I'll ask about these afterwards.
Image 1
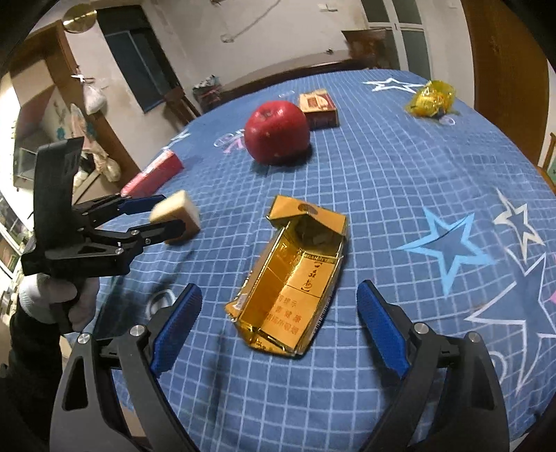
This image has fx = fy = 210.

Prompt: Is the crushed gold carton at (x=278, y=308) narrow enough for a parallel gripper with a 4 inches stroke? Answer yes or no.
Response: Yes

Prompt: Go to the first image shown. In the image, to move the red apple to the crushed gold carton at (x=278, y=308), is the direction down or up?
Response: Down

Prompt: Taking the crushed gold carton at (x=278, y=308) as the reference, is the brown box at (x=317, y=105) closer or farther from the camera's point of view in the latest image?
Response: Farther

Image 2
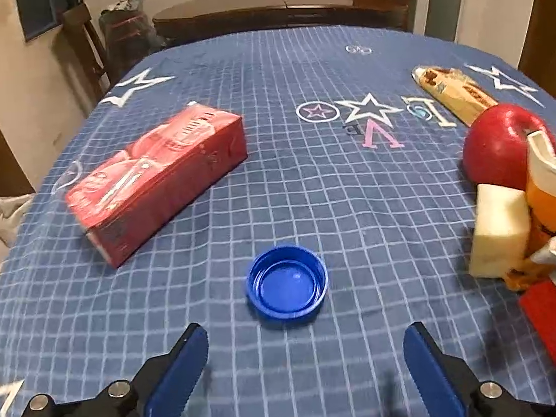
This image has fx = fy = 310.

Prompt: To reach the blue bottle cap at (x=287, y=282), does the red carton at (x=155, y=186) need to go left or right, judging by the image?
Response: Right

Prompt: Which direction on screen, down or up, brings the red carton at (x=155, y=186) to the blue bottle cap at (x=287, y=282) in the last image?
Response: Down

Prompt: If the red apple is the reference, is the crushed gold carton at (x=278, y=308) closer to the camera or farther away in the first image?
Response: Closer

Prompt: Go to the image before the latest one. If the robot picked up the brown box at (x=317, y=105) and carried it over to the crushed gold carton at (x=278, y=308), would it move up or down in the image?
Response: Down

